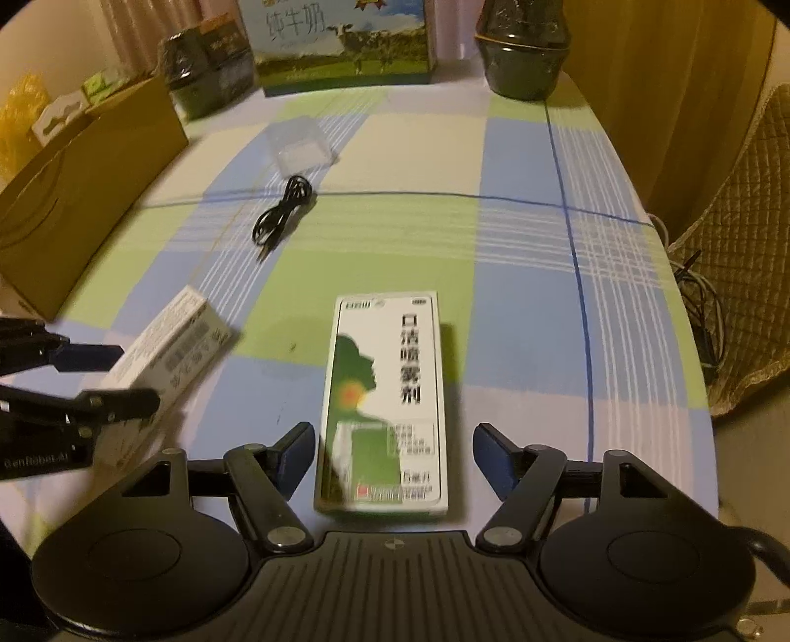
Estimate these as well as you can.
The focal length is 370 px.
- From this photo, how wide is the green-and-white medicine box in meters? Tell me briefly.
- Maybe 0.052 m.
- depth from camera for the green-and-white medicine box
Give it in meters. Tell me briefly.
- Around 0.149 m.
